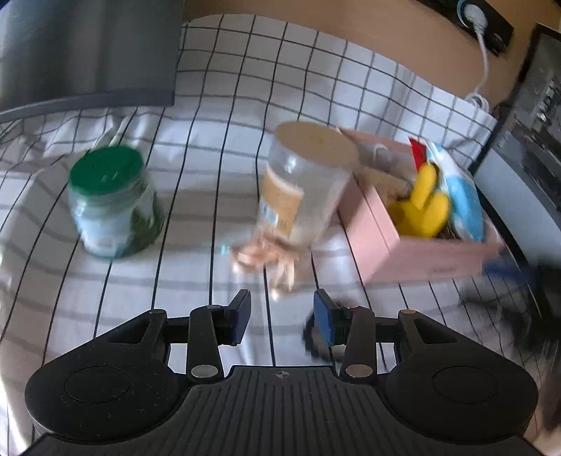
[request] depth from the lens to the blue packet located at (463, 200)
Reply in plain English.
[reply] Roughly 0.226 metres.
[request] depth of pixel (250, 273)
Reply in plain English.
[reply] Roughly 0.228 metres.
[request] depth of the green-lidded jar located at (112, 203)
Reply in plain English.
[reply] Roughly 0.158 metres.
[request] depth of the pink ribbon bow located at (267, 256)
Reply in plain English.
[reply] Roughly 0.235 metres.
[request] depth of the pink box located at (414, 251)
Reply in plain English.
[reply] Roughly 0.211 metres.
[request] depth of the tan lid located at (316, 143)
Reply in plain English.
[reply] Roughly 0.202 metres.
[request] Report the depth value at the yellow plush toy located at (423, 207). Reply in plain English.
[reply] It's about 0.255 metres away.
